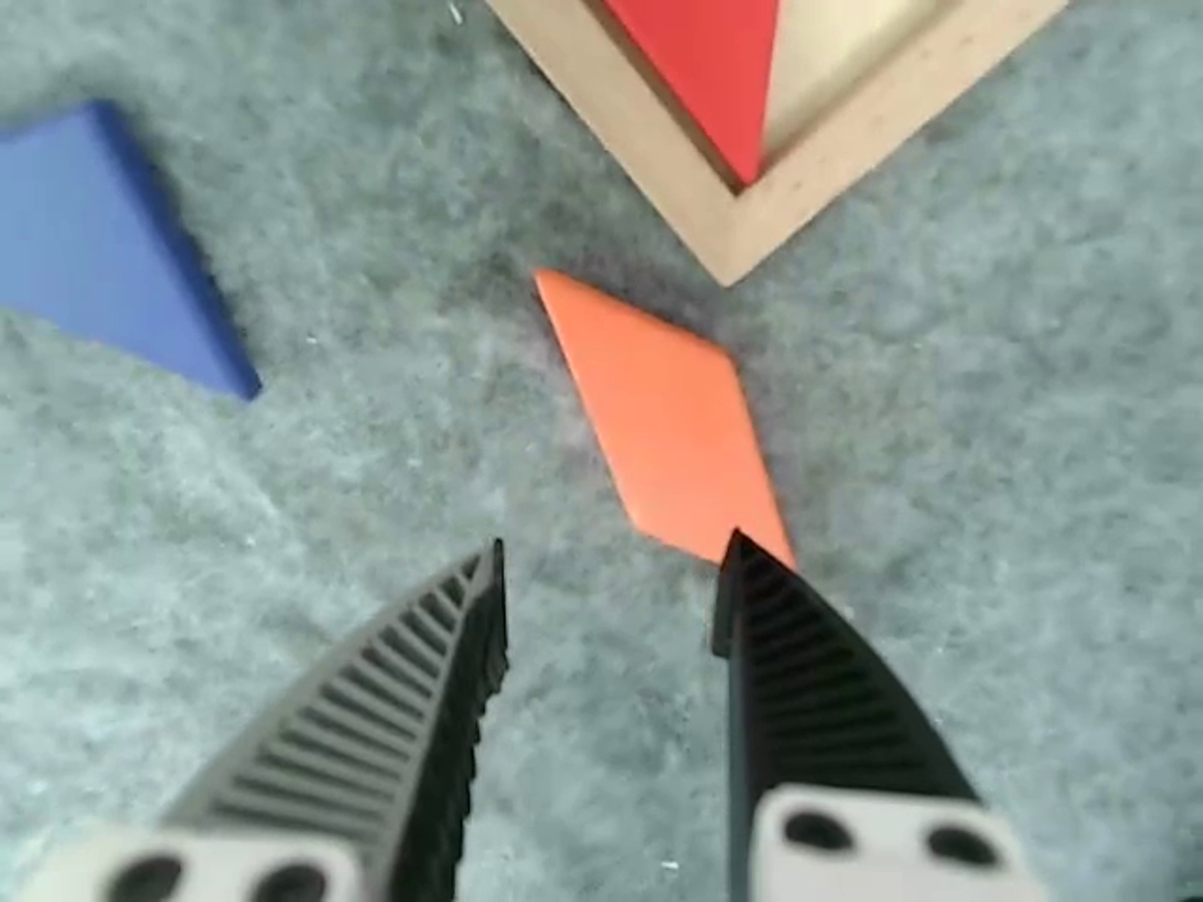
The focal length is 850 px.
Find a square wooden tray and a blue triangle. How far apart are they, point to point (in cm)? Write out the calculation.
Square wooden tray: pixel (867, 70), depth ≈ 12.3 cm
Blue triangle: pixel (98, 258), depth ≈ 12.7 cm
Difference across the image ≈ 11.6 cm
Depth difference = 12.7 - 12.3 = 0.4 cm
Distance = √(difference across the image² + depth difference²) = √(11.6² + 0.4²) = 11.6 cm
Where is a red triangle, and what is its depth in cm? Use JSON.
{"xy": [707, 47], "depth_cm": 11.6}
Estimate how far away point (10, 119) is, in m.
0.128
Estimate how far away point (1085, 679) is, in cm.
17.6
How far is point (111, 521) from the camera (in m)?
0.155
